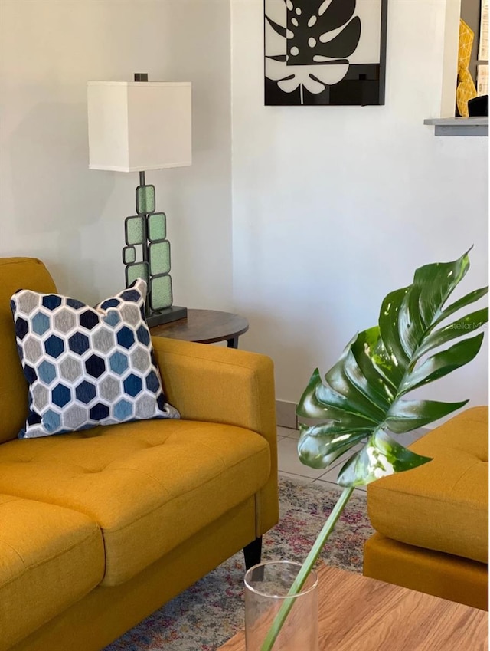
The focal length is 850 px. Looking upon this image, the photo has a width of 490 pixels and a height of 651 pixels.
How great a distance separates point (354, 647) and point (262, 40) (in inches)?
103

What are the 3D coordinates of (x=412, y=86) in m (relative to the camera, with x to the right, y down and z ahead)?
(0.61, -0.87, 3.09)

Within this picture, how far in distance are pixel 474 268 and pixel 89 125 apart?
4.70 feet

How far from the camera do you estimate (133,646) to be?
2092 millimetres

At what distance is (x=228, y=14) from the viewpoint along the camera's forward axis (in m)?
3.49

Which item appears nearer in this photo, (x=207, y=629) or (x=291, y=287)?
(x=207, y=629)

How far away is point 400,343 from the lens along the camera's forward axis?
0.95 meters

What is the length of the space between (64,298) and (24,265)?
0.28 metres

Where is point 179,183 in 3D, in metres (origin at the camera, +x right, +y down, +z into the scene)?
(-0.26, -0.56, 3.36)

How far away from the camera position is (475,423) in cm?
238

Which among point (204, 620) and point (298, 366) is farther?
point (298, 366)

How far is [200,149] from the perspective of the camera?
3.43 meters

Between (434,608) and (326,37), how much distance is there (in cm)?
233

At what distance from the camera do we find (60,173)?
285cm

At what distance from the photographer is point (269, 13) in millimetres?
3361

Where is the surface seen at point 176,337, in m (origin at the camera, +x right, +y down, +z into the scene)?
(-0.22, 0.04, 2.74)

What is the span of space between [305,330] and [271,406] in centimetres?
124

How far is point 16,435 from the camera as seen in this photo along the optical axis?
91.0 inches

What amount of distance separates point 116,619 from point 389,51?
2.21 metres

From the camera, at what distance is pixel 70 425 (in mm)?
2230

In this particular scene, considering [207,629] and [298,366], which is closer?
[207,629]
